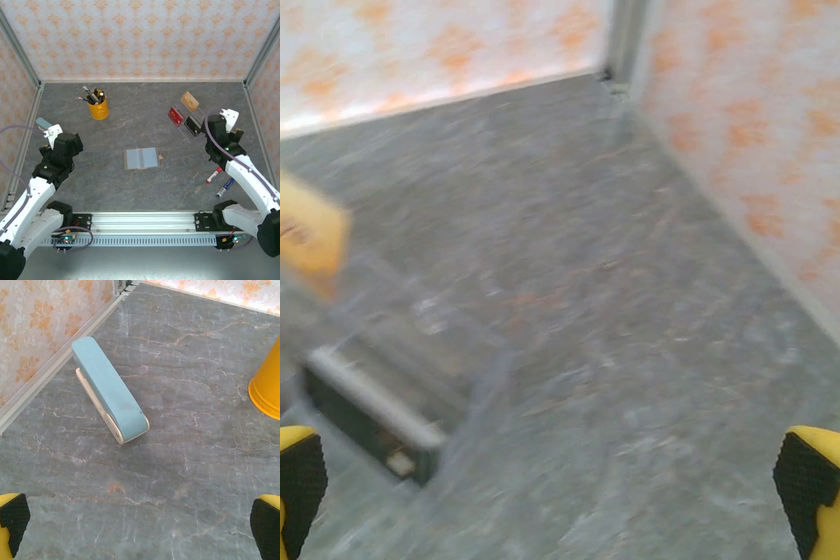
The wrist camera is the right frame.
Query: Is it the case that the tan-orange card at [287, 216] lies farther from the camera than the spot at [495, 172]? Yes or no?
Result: No
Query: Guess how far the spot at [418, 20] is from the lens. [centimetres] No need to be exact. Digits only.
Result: 44
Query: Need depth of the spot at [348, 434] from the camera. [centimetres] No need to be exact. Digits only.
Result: 24
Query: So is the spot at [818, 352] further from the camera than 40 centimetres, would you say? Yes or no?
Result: No
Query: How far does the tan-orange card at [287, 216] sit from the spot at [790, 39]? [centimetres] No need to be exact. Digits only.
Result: 39
